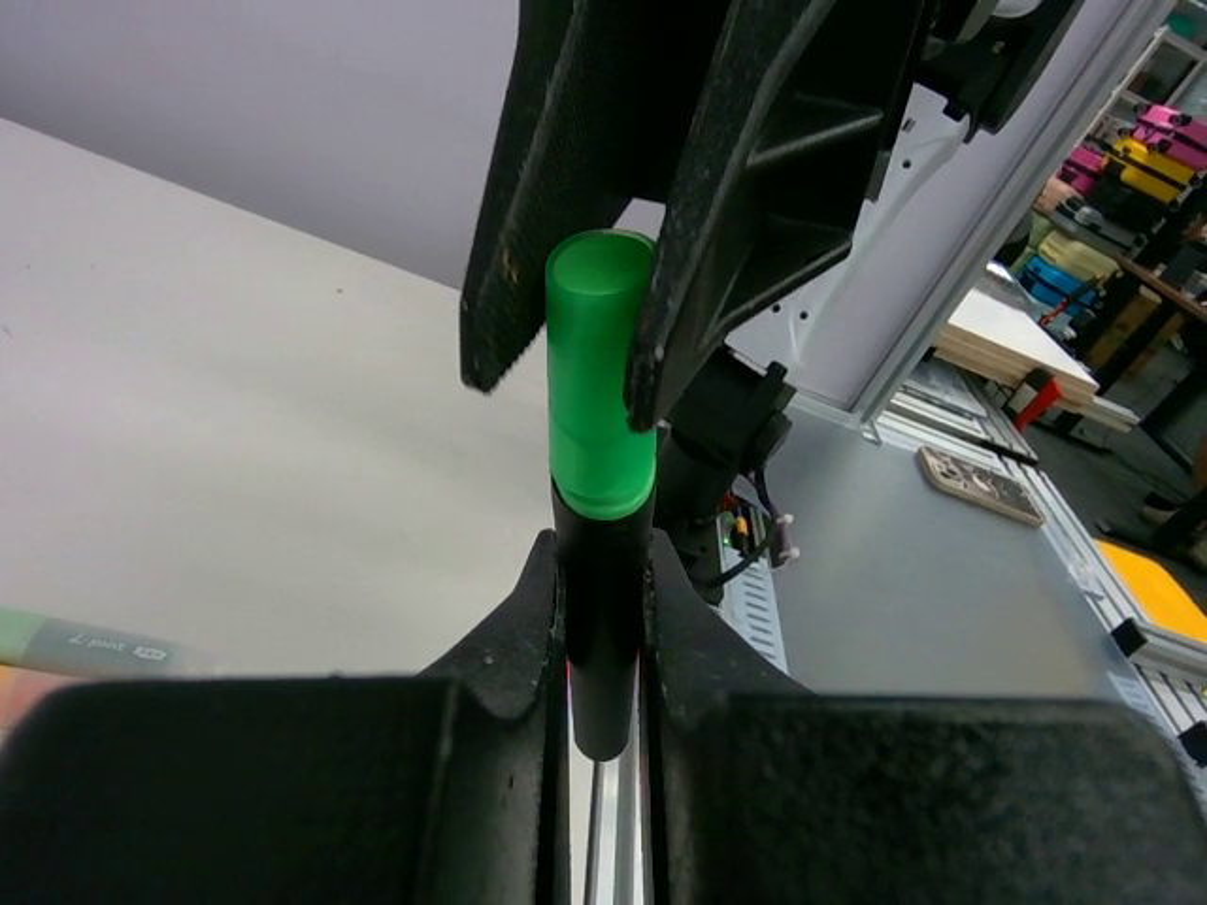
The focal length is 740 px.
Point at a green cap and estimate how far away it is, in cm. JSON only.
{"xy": [596, 274], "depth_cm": 9.1}
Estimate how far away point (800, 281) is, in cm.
13.4
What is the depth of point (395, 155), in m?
0.739
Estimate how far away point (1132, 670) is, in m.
0.670
